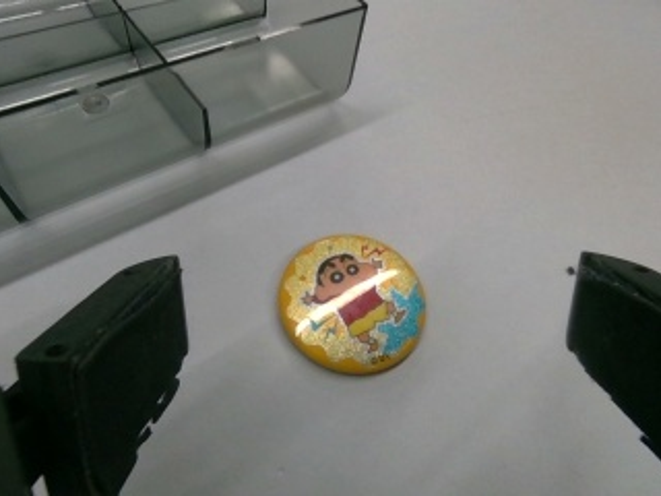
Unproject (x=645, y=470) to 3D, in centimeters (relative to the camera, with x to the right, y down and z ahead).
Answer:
(8.5, 6.0, 12.0)

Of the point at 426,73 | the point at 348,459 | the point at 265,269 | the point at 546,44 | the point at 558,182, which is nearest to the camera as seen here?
the point at 348,459

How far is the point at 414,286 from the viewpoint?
137 millimetres

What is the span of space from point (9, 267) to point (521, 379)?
0.501ft

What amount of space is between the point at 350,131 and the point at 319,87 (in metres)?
0.023

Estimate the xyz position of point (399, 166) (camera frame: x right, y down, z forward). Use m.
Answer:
(0.027, -0.031, 0.172)

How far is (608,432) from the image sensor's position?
12.5cm

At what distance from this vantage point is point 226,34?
0.190 m

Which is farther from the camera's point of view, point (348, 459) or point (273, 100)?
point (273, 100)

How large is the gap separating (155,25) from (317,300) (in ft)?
0.428

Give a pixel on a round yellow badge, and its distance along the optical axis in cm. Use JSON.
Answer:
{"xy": [354, 302], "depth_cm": 13.1}

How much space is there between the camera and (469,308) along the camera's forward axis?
5.56 inches

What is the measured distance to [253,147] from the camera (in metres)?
0.167

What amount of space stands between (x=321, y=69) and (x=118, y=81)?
0.227 feet

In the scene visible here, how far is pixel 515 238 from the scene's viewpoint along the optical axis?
0.523ft

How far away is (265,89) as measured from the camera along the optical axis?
0.148 metres

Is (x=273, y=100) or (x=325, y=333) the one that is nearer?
(x=325, y=333)

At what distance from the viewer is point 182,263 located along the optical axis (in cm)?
13.7
